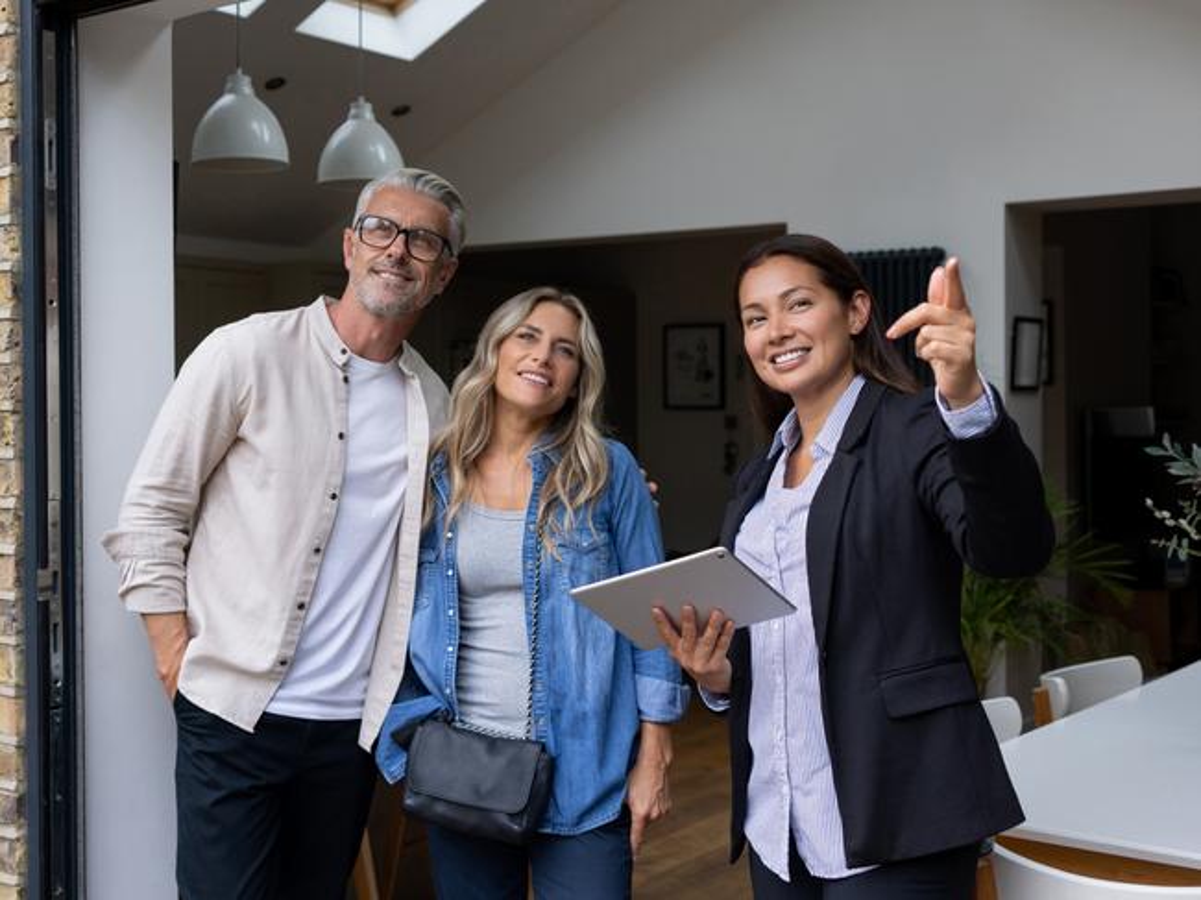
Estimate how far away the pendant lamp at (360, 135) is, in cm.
493.4
